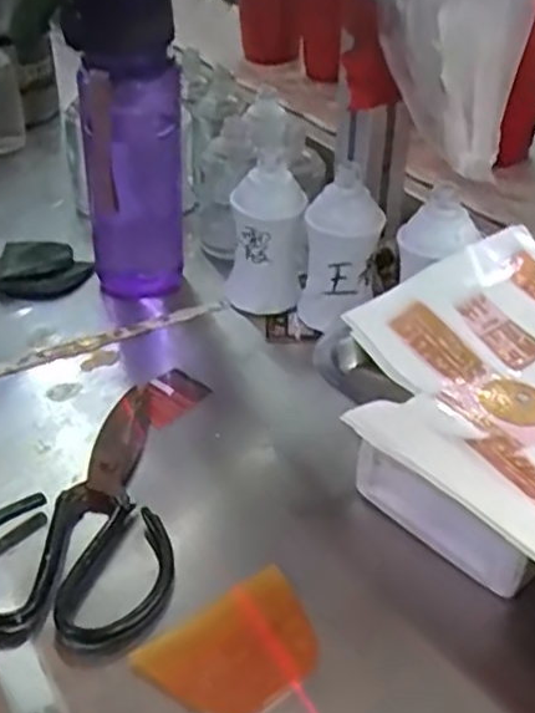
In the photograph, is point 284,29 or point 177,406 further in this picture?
point 284,29

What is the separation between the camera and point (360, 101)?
547 millimetres

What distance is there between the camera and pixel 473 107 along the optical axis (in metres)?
0.451

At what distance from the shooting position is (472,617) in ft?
1.290

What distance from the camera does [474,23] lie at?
0.433 meters

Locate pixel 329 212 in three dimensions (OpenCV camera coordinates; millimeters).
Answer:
(41, -97, 539)

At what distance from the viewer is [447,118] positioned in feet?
1.460

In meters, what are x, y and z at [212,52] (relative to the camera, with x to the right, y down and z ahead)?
(-0.064, -0.350, 0.928)

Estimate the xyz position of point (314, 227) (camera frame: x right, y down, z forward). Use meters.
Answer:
(0.031, -0.088, 0.543)

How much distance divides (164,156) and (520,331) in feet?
0.873

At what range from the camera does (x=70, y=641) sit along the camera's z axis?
36.5cm

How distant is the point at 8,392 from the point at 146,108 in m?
0.210

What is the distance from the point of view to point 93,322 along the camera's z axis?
0.601 meters

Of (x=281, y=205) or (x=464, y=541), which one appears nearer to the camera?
(x=464, y=541)

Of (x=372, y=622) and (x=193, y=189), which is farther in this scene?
(x=193, y=189)

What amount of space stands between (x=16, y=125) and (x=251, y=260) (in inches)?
14.68

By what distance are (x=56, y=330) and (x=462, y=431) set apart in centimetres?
30.6

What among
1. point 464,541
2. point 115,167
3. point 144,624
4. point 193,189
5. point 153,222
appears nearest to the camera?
point 144,624

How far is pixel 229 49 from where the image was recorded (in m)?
0.983

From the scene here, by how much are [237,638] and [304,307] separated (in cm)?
28.2

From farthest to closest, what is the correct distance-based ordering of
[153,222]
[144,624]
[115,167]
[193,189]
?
[193,189]
[153,222]
[115,167]
[144,624]

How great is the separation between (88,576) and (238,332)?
0.803 feet

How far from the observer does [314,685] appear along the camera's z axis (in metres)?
0.354
